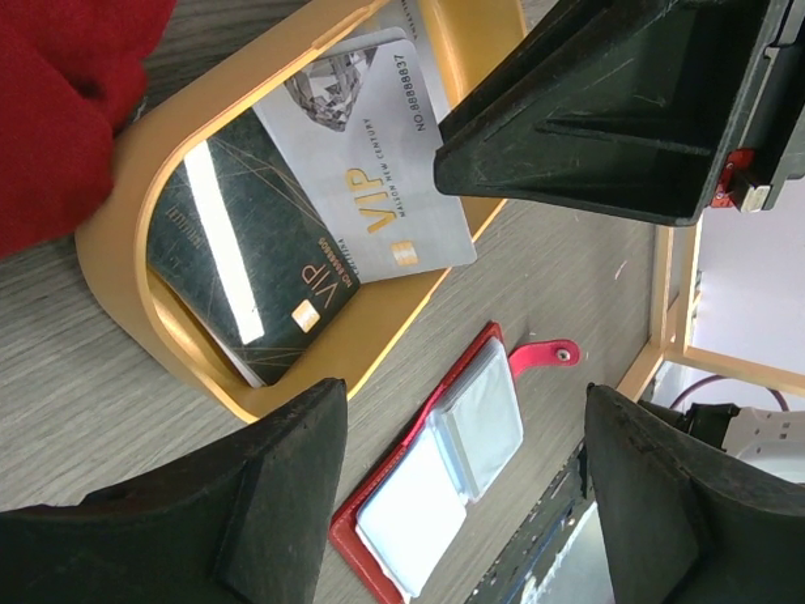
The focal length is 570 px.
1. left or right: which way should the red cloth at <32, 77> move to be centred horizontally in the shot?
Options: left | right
right
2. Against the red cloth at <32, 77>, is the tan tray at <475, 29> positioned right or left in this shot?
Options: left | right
right
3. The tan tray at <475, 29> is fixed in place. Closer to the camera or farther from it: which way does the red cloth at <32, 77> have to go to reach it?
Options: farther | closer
farther
